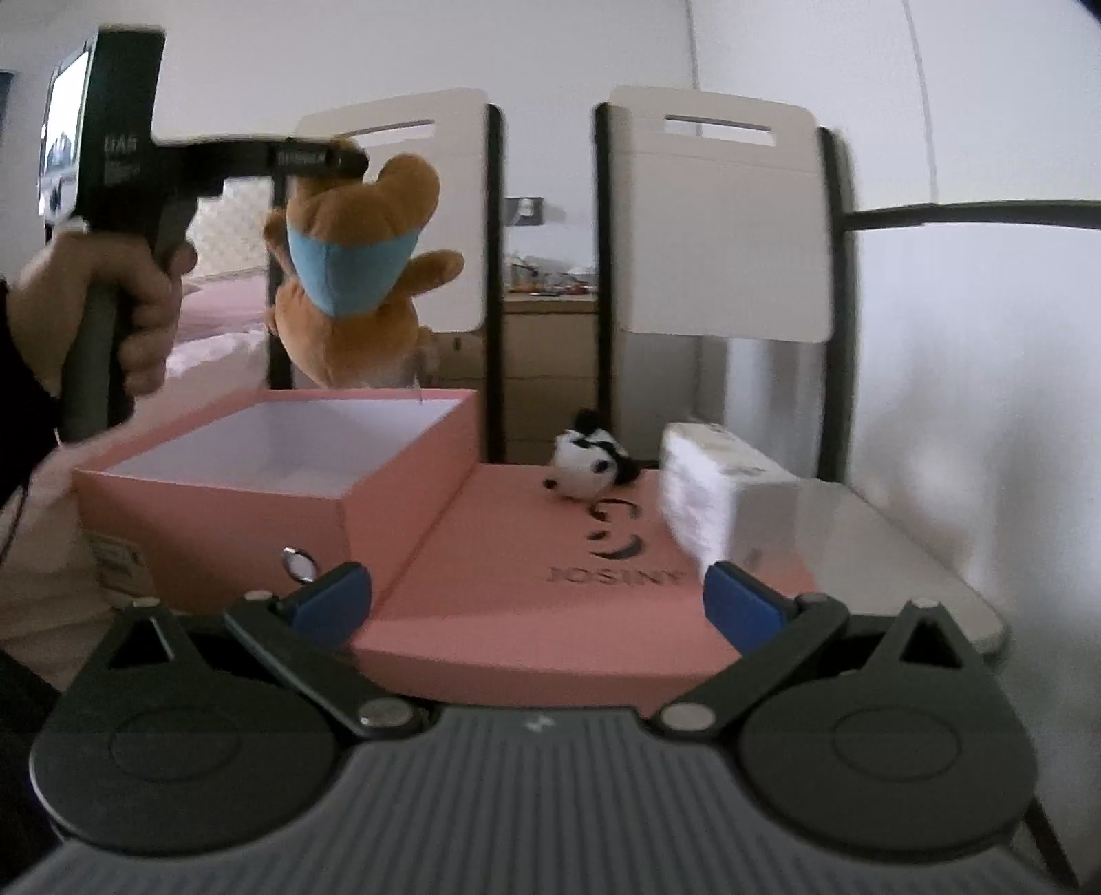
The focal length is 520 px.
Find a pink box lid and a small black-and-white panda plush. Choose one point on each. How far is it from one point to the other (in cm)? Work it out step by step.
Pink box lid: pixel (524, 593), depth ≈ 33.8 cm
Small black-and-white panda plush: pixel (590, 465), depth ≈ 46.0 cm
Difference in the image plane ≈ 9.9 cm
Depth difference = 46.0 − 33.8 = 12.2 cm
Distance = √(difference in the image plane² + depth difference²) = √(9.9² + 12.2²) = 15.7 cm
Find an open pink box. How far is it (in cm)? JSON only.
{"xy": [413, 482], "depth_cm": 39.2}
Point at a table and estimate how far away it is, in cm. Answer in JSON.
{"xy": [894, 544], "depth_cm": 43.4}
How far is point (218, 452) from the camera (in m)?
0.534
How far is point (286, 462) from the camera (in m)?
0.651
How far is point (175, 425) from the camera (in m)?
0.467
